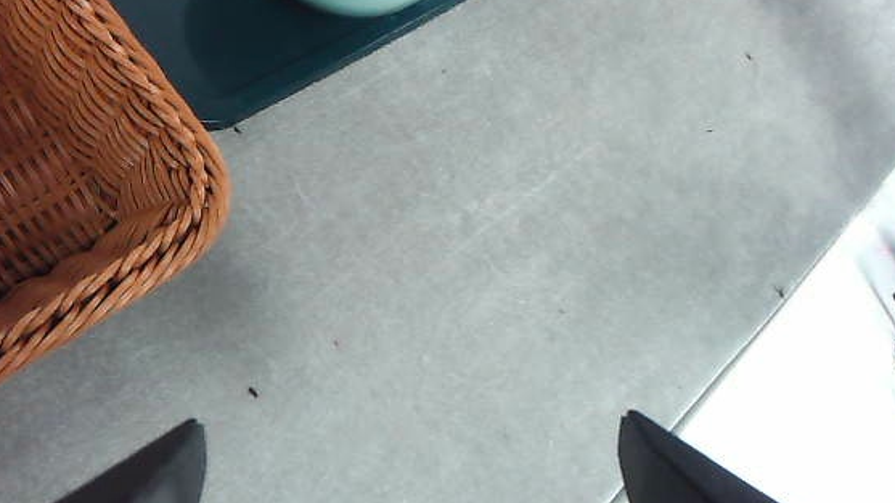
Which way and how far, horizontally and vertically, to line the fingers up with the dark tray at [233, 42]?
Move 88 millimetres left and 47 millimetres up to align with the dark tray.
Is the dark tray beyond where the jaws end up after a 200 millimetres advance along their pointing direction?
yes
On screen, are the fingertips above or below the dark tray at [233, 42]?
In the frame, the fingertips are below the dark tray at [233, 42].
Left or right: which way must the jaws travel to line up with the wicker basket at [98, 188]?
Should be left.
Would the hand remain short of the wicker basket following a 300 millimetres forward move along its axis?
no
